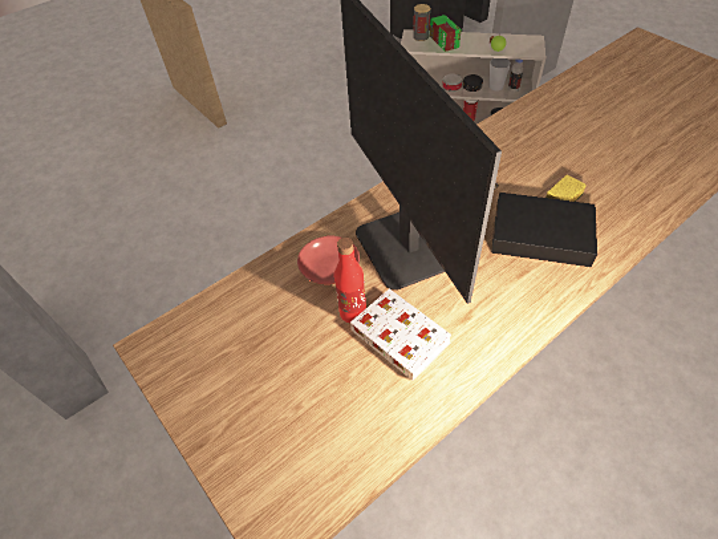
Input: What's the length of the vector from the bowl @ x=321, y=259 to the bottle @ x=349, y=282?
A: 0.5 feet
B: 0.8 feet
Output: B
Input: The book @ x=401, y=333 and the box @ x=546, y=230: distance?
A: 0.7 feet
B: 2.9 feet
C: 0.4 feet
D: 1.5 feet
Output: D
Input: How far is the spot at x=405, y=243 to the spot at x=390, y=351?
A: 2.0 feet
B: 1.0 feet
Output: B
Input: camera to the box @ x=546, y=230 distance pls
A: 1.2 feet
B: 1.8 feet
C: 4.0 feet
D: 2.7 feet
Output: C
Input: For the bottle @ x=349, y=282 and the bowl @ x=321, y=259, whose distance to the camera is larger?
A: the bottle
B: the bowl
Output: B
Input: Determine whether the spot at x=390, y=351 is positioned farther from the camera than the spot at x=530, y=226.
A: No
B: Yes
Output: A
